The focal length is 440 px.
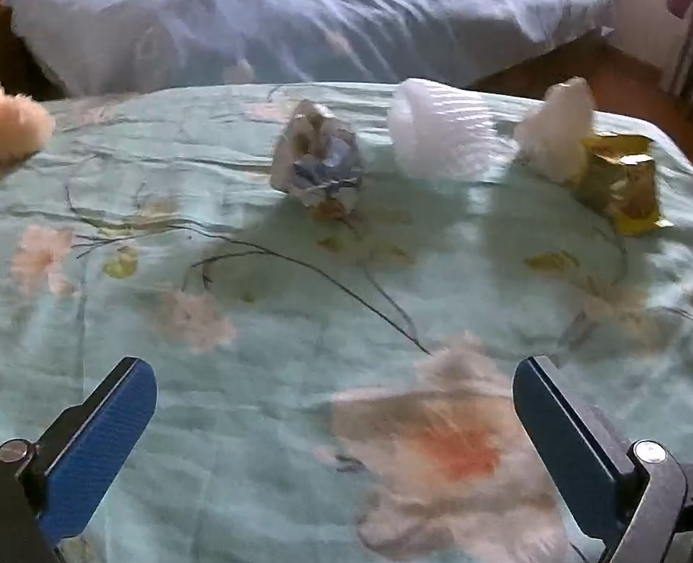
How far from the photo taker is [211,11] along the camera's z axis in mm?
427

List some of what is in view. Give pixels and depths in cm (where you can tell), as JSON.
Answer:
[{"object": "yellow snack bag", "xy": [625, 181], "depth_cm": 22.5}, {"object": "crumpled foil wrapper", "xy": [320, 167], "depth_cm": 23.2}, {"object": "blue bed", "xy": [309, 3], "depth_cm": 48.3}, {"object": "green floral bedspread", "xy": [281, 337], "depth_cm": 19.6}, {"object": "clear ribbed plastic cup", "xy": [441, 128]}]

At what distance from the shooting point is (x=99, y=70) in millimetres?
451

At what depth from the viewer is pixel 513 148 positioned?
30.9cm

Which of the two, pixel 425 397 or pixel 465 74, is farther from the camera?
pixel 465 74

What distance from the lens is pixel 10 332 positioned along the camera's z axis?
186mm

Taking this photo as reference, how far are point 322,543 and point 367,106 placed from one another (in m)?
0.321

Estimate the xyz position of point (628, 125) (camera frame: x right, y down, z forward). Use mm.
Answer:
(279, -144, 346)

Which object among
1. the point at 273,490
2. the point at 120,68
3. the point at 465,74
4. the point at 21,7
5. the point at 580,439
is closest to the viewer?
the point at 580,439

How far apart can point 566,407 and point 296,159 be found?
19.0cm

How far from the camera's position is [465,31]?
2.216 feet

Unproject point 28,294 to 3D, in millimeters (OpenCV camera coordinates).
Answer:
(-182, 13, 204)

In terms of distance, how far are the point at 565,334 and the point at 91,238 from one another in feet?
0.891

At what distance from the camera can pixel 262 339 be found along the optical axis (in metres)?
0.194

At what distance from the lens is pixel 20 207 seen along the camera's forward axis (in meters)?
0.259

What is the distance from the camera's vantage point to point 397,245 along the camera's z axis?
238 mm

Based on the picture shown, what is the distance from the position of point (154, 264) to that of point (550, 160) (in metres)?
0.259

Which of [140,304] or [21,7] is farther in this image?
[21,7]
